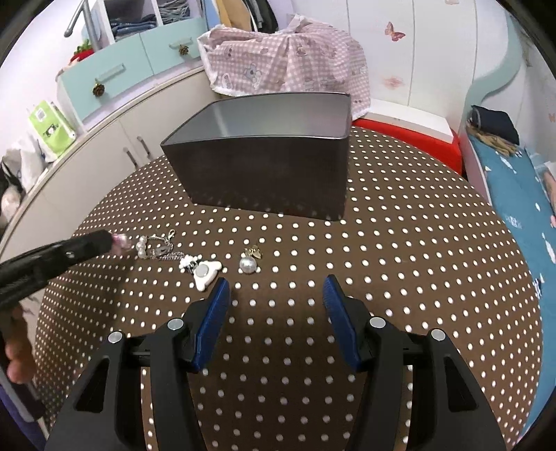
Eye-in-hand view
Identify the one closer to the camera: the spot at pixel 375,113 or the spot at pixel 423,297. the spot at pixel 423,297
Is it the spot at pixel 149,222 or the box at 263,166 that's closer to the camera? the box at 263,166
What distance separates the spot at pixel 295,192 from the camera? 15 centimeters
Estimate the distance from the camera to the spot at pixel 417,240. 13 centimeters
